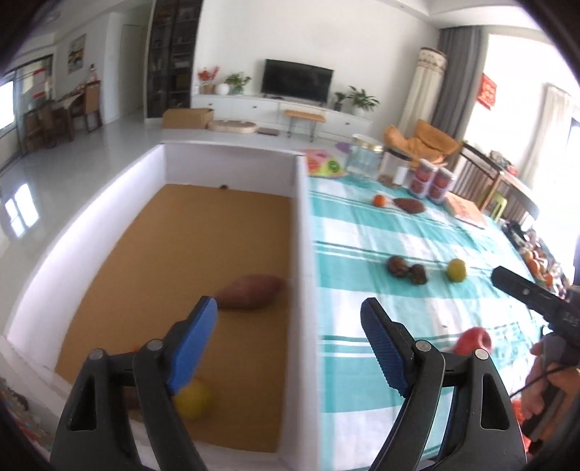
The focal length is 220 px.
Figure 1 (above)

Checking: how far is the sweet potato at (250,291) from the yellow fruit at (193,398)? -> 141 mm
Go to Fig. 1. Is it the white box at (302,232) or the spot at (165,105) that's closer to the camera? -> the white box at (302,232)
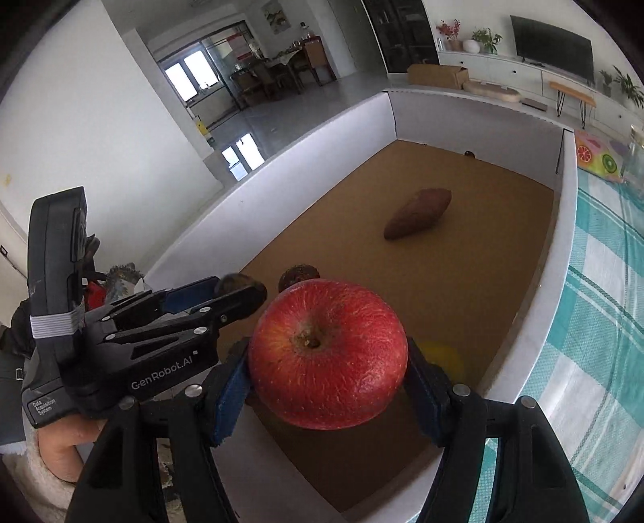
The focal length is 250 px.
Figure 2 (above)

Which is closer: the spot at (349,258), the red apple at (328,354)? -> the red apple at (328,354)
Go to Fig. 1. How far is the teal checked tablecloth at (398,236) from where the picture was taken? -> 445 mm
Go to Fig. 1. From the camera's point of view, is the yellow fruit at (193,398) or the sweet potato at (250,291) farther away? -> the sweet potato
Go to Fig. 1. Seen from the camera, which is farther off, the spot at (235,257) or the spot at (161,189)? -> the spot at (161,189)
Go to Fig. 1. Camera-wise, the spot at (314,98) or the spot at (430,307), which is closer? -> the spot at (430,307)
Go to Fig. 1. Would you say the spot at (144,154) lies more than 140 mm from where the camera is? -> yes
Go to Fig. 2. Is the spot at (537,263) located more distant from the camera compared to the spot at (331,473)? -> yes
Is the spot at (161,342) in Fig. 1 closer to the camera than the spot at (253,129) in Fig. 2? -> yes
